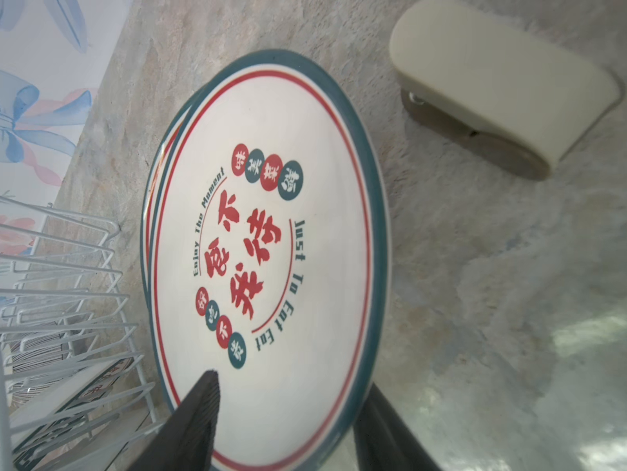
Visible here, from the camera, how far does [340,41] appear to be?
0.482ft

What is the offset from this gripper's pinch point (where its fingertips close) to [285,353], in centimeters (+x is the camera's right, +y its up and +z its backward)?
(-0.1, 0.0, -2.6)

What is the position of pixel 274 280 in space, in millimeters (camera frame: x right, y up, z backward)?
(-21, -21, -134)

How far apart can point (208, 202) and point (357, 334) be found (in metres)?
0.129

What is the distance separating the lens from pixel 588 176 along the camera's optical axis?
102mm

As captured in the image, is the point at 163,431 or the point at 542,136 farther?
the point at 542,136

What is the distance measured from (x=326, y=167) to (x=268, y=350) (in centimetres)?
8.7

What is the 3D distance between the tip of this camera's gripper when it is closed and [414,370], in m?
0.068

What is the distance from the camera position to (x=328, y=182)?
0.111 metres

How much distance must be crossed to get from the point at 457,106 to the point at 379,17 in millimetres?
79

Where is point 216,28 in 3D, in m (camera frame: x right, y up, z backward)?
(-0.076, 0.150, -0.197)

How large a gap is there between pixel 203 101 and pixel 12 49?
312 millimetres

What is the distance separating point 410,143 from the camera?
0.130 meters

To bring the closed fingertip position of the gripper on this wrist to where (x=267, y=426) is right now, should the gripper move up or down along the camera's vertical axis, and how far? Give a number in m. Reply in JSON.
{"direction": "down", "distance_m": 0.031}

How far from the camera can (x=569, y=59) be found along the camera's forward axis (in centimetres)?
7.9

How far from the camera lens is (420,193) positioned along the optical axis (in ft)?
0.418

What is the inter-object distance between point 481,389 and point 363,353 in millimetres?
64

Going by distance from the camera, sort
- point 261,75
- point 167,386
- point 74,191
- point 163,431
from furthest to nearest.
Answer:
point 74,191 > point 167,386 > point 261,75 > point 163,431

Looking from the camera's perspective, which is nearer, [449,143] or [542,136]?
[542,136]

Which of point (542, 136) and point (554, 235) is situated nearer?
point (542, 136)

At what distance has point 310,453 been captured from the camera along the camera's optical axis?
95 mm

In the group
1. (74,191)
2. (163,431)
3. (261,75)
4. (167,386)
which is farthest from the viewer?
(74,191)

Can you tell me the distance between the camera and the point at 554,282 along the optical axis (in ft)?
0.348

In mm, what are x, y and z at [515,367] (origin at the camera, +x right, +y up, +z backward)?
(77, -47, -111)

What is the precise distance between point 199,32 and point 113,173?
184mm

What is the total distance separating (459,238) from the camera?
12.0 centimetres

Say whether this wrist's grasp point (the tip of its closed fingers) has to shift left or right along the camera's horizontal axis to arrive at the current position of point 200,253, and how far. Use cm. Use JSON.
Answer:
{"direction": "left", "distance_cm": 6.8}
